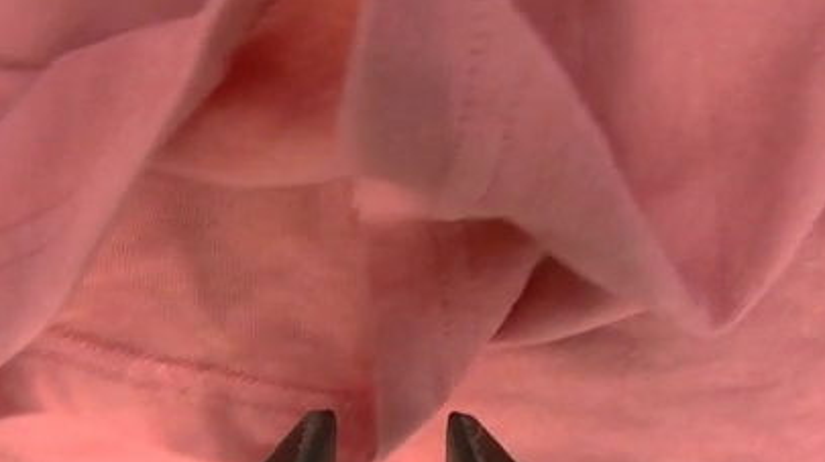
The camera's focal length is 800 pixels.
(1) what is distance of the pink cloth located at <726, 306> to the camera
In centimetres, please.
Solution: roughly 14.7cm
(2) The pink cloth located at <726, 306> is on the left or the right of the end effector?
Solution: right
